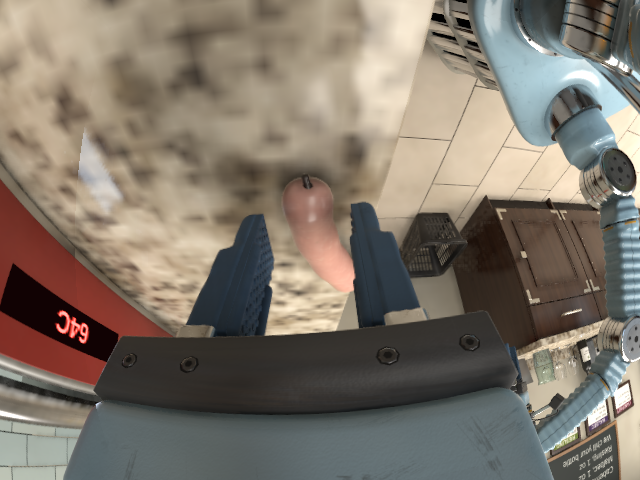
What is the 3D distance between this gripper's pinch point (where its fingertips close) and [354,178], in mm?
36

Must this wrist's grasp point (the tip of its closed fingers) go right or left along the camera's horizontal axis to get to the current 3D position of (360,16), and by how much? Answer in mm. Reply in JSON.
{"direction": "right", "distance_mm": 18}

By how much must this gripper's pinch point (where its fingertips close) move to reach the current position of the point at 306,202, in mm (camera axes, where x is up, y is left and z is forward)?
(13, 1, -15)

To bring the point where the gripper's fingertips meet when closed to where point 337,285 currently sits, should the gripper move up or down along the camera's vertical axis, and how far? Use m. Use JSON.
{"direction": "down", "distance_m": 0.034}

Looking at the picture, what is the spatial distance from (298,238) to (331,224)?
0.02 meters

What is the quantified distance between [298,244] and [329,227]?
0.068 feet

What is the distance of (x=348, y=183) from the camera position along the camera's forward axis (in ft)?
0.52

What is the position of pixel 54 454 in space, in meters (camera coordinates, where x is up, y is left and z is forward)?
(-0.516, 0.639, 0.425)

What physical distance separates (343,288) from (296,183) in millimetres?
100

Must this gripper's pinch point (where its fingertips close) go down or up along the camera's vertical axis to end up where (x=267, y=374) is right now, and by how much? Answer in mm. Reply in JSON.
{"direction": "down", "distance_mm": 30}

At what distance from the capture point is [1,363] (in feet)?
0.33

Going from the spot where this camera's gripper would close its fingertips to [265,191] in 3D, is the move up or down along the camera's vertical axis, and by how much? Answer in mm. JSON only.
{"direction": "up", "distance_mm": 22}

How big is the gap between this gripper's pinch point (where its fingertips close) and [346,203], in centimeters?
3.2

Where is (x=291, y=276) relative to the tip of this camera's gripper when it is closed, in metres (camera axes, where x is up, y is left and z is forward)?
(-0.033, 0.018, 0.096)

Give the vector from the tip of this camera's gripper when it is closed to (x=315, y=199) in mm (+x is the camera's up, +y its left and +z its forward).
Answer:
(15, -3, -15)

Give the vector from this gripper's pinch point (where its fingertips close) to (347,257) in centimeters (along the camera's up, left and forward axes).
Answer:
(-1.5, -2.2, 4.5)

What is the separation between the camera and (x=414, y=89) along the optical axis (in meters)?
1.04

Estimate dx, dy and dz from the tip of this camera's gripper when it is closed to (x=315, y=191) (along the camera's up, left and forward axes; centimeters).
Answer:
(1.8, -0.3, -1.5)

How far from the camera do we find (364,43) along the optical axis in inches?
3.70

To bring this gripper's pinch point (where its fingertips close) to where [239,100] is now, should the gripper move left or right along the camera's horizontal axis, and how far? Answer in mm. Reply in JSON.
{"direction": "left", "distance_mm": 27}
